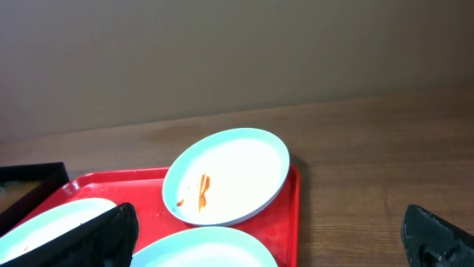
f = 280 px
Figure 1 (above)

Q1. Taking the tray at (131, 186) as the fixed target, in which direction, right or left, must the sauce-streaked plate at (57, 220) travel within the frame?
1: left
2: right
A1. 2

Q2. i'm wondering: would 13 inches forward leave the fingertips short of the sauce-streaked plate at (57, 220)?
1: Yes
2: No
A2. 2

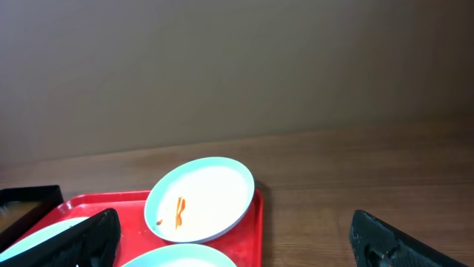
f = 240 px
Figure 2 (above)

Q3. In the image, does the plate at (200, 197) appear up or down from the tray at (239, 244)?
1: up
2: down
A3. 1

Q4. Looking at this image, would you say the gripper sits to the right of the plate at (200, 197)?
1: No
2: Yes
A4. 2

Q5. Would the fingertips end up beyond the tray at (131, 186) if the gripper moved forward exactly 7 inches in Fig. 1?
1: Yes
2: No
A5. 2

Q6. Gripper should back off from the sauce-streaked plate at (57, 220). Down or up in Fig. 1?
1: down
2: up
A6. 2

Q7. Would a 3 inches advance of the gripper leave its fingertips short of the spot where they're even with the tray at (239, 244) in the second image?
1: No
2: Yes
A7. 2

